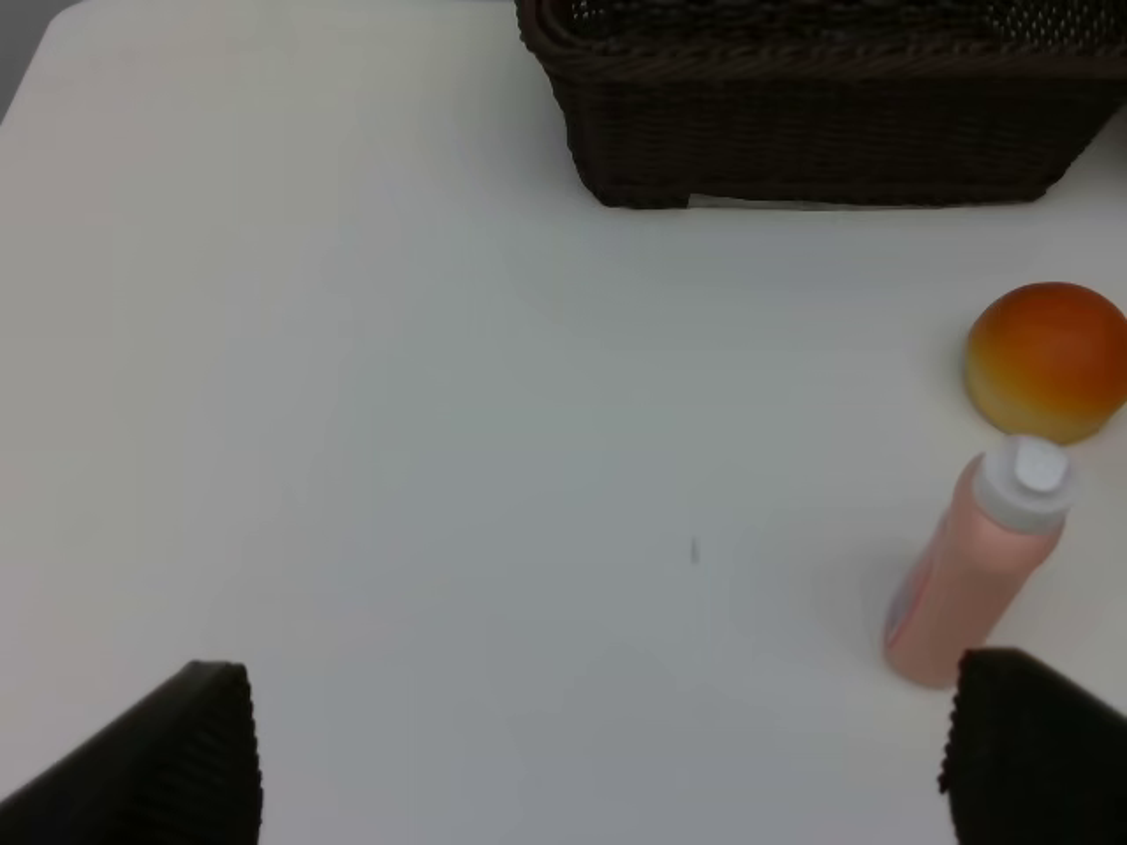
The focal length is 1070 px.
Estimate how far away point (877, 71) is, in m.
0.45
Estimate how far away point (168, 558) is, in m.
0.42
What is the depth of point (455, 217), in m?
0.54
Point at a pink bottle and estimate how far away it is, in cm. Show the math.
Pixel: (974, 564)
Edge pixels: (931, 535), (1023, 584)
Span in pixels = sqrt((1023 - 931)^2 + (584 - 535)^2) = 104 px
Physical span: about 3.1 cm
Distance = focal length * physical span / span in pixels = 1070 * 3.1 / 104 = 31.9 cm
